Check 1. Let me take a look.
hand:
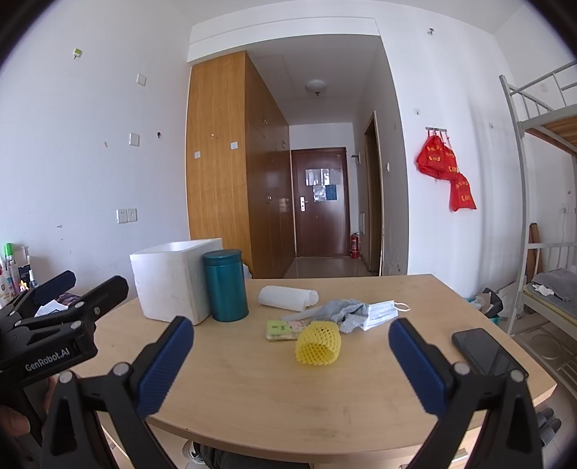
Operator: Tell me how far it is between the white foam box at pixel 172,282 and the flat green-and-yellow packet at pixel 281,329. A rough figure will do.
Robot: Around 239 mm.
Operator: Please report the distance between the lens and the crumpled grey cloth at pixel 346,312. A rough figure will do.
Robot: Around 413 mm.
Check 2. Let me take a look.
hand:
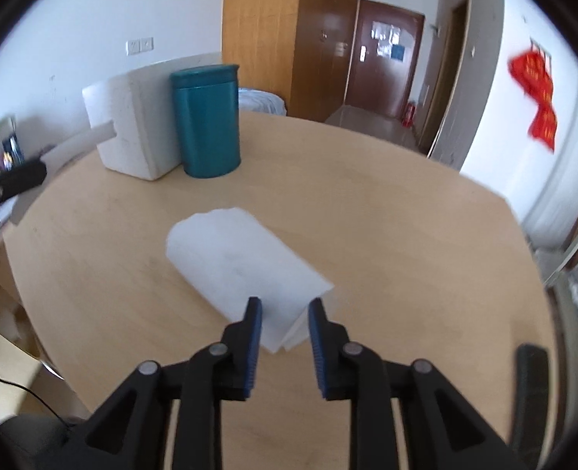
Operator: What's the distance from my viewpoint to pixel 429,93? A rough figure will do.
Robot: Around 2207 mm.
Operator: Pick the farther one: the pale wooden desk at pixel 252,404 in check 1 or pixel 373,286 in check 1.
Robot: Pixel 373,286 in check 1.
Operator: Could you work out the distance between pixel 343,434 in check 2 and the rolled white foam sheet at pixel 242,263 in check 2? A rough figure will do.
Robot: Around 134 mm.
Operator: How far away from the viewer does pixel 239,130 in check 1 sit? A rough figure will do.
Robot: Around 1819 mm.
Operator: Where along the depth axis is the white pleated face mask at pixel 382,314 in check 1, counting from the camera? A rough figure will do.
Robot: Around 403 mm.
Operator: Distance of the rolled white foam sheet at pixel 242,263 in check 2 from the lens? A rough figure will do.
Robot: Around 141 mm.
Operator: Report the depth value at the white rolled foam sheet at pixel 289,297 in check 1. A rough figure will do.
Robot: Around 512 mm.
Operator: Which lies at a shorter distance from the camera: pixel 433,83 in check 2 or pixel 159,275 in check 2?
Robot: Pixel 159,275 in check 2.
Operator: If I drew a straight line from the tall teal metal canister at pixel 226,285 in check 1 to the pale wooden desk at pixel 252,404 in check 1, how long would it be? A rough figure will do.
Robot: Around 263 mm.
